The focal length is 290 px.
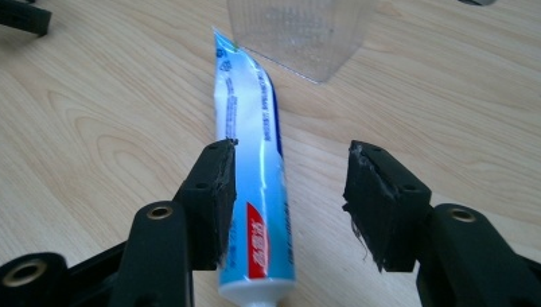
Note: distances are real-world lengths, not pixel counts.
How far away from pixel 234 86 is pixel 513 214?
194mm

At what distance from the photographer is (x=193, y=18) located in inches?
11.81

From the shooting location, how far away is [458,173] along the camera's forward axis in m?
0.198

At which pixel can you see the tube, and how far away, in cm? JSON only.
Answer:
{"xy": [257, 194], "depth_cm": 14.8}

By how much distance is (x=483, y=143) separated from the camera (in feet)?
0.694

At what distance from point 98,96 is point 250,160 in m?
0.160

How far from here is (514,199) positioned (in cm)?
18.7

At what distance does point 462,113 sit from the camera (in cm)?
22.7

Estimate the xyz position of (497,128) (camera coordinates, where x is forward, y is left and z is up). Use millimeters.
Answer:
(219, -170, 19)

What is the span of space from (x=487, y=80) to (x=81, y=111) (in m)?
0.336

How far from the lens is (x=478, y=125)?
220 millimetres

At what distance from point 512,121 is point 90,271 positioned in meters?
0.278

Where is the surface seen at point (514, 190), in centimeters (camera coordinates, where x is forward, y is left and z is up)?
(19.1, -15.9, -2.4)

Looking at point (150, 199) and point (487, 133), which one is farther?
point (487, 133)

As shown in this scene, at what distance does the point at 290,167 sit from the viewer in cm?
20.0

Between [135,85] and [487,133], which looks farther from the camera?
[135,85]

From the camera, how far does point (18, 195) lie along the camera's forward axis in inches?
7.40
